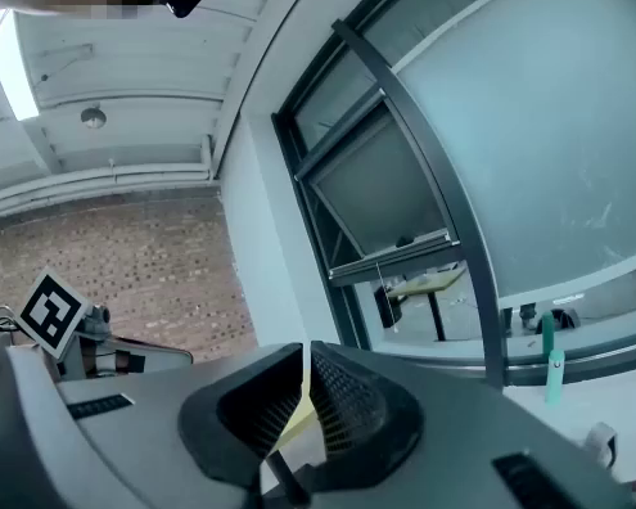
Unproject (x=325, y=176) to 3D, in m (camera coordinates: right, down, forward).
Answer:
(0.062, -0.577, 1.386)

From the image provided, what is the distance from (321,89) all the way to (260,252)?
1.466 meters

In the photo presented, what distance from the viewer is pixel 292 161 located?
1.503 m

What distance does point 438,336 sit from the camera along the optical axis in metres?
1.919

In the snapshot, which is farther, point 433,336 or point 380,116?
point 433,336

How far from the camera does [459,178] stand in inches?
27.65

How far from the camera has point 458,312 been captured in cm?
175.1

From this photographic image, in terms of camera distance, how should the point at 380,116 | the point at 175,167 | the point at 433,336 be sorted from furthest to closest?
the point at 433,336
the point at 175,167
the point at 380,116

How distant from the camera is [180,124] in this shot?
4.869ft

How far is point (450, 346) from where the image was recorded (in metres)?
1.226

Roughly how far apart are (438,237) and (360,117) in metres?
0.779

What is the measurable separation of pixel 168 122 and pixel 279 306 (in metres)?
2.090

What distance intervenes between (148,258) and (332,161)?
2033 mm

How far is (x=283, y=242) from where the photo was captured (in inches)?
51.30

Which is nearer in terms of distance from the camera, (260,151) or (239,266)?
(260,151)

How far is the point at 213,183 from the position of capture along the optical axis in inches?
88.56

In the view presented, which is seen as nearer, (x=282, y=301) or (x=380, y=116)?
(x=380, y=116)

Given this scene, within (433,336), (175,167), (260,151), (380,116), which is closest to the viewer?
(380,116)

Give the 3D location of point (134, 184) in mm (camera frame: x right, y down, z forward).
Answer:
(-1919, -734, 1478)

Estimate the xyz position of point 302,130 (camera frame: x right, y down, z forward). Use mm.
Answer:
(-128, -1134, 1592)

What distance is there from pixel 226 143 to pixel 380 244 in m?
1.892

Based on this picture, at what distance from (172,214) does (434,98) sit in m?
2.535

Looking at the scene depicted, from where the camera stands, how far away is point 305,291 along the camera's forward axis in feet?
4.307
